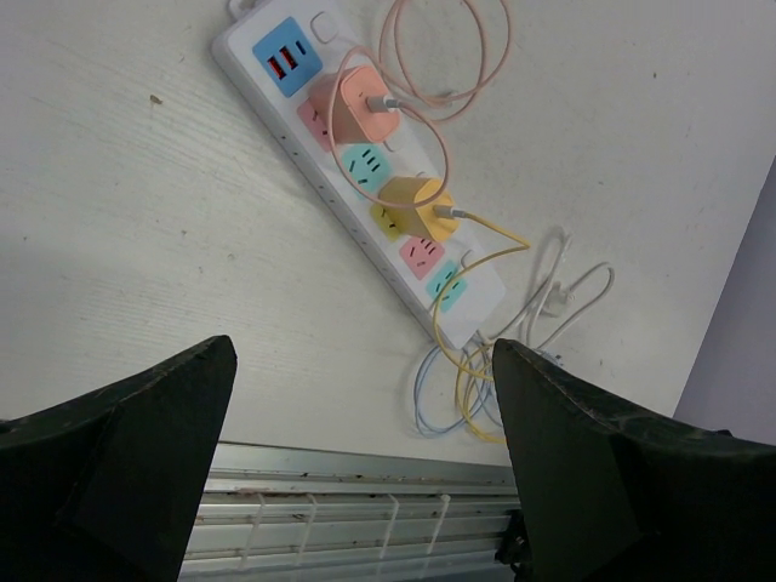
Horizontally, the power strip seen at column 286, row 43 falls on this side of the gripper in the photo: left
The power strip seen at column 286, row 43 is offset from the plug seen at column 361, row 120, in the camera's directions, by 0.05 metres to the left, 0.05 metres up and 0.01 metres forward.
